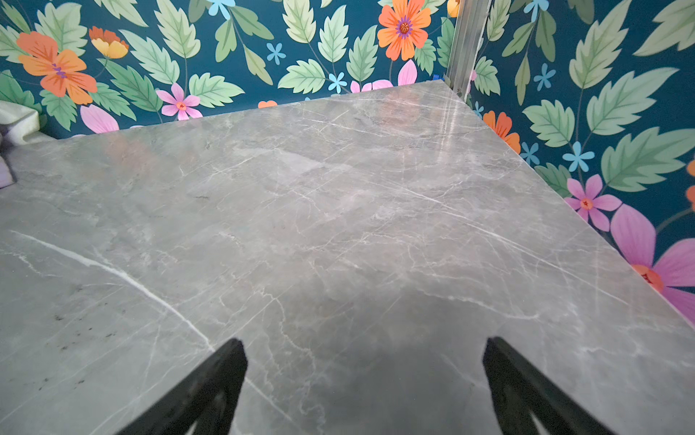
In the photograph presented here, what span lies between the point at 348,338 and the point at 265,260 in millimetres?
96

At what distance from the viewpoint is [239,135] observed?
0.337 m

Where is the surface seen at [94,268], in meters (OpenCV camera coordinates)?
(-0.235, 0.047, 0.211)

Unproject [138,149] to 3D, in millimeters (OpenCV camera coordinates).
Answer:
(-303, -77, 326)

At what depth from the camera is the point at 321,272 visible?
200mm

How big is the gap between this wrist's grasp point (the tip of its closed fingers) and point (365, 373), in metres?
0.076

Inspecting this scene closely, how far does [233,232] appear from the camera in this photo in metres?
0.230

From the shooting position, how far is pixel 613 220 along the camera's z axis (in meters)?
0.257

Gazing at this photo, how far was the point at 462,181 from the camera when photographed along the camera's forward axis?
0.855 feet

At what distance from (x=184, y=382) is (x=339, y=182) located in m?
0.215

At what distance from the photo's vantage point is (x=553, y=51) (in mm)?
287

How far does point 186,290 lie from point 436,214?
0.734ft

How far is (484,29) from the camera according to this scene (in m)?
0.375

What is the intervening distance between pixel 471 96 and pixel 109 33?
20.69 inches

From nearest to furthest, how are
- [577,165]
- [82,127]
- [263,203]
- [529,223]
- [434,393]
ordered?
[434,393] < [529,223] < [263,203] < [577,165] < [82,127]

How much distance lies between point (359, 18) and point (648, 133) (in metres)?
0.344

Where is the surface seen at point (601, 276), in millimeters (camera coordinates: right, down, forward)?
(184, 47, 187)

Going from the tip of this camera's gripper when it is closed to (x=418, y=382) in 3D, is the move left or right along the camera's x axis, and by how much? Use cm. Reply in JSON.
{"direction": "right", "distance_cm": 3.5}

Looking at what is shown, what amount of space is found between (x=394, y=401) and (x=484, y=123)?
0.320 metres

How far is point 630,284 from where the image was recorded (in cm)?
18.2

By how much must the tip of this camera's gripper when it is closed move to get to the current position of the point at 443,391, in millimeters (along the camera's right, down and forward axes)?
(50, 52, 52)

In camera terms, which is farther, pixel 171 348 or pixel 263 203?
pixel 263 203

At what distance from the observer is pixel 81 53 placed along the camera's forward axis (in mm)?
306

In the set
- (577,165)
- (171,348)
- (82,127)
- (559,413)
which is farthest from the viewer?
(82,127)

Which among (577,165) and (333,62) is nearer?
(577,165)

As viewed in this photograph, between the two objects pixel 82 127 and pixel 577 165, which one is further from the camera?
pixel 82 127

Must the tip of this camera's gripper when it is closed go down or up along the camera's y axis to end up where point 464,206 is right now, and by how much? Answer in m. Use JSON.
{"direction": "up", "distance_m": 0.054}
